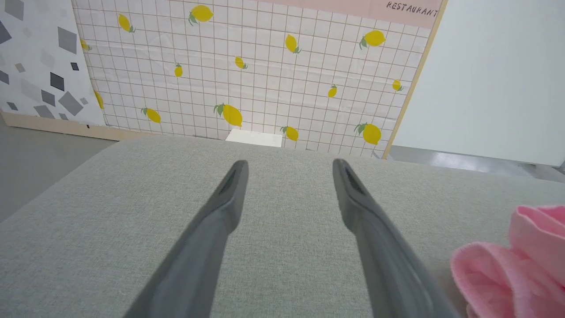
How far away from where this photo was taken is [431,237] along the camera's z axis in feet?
0.82

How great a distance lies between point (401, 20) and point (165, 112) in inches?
37.51

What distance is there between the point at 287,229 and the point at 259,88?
2.272 ft

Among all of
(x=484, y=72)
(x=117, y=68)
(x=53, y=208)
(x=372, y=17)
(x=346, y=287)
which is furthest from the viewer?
(x=484, y=72)

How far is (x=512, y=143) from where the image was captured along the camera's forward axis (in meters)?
1.09

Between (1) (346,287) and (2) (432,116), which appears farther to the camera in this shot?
(2) (432,116)

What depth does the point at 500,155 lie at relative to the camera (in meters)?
1.13

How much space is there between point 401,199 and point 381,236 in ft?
0.91

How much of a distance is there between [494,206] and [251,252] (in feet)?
1.21

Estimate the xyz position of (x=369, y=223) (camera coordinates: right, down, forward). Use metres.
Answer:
(0.032, 0.026, 0.077)

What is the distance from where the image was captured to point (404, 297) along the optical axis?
55mm

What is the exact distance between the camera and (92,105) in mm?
910

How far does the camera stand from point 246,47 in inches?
30.23

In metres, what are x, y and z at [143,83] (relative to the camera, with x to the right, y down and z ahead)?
(-0.548, -0.268, 0.854)

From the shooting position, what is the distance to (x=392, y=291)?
0.06 metres

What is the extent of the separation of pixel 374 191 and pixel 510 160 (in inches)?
55.41

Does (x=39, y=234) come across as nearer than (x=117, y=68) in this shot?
Yes

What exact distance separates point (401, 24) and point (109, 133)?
1279 mm

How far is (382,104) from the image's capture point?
2.781 ft

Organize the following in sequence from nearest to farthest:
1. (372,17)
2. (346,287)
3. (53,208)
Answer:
(346,287), (53,208), (372,17)

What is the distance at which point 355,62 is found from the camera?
2.550ft

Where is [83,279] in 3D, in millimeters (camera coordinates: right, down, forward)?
(-170, 112, 177)

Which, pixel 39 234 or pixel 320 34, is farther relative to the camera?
pixel 320 34
